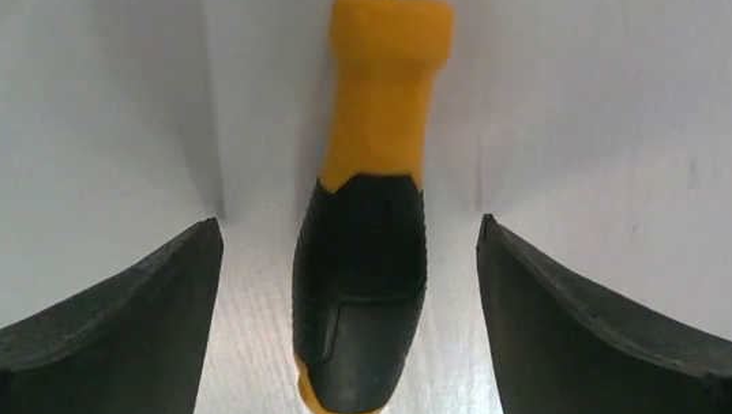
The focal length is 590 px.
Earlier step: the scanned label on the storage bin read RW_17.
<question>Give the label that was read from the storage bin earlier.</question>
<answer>The label was RW_17.</answer>
<question>Compute the depth of the surface at x=132, y=37 in camera coordinates. Roughly is fine.</question>
<answer>13cm</answer>
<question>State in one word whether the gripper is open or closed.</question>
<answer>Open</answer>
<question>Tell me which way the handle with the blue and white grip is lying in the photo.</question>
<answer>The handle is yellow-orange and black rather than blue and white, and it lies roughly upright in the photo.</answer>
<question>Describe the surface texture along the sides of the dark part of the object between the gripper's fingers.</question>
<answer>The sides of the dark part have a fine, bumpy, ridged texture.</answer>
